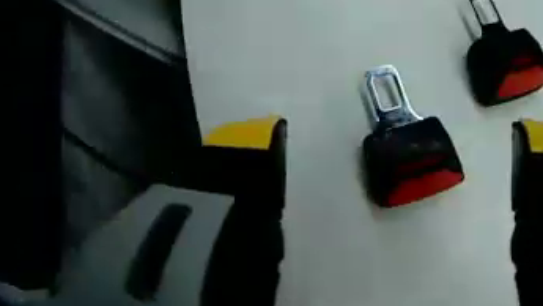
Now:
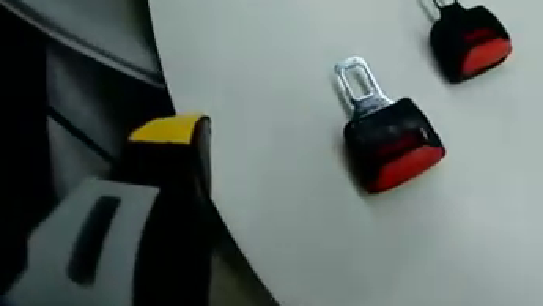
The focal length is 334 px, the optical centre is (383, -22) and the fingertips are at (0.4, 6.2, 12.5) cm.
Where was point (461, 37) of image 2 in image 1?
[500, 59]
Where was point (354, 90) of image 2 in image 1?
[382, 101]
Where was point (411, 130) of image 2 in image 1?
[434, 150]
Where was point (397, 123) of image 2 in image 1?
[420, 142]
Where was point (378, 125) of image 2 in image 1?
[401, 141]
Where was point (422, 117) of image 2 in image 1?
[447, 139]
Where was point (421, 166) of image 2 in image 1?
[437, 188]
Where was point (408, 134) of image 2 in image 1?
[430, 154]
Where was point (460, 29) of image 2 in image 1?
[500, 50]
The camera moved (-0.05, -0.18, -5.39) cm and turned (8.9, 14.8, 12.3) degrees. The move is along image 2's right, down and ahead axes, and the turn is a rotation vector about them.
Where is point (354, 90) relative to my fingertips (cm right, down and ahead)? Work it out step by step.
In image 1: (382, 101)
Lens distortion: too large to triangulate
Depth ≈ 22.0 cm
Right of the camera ≈ -1.9 cm
Down from the camera ≈ 7.7 cm
From the fingertips = (right, down, depth) - fingertips = (-1.9, 7.7, 22.0) - (0.4, 6.2, 12.5) = (-2.3, 1.5, 9.5) cm
If I closed now, would that point be between the fingertips? no
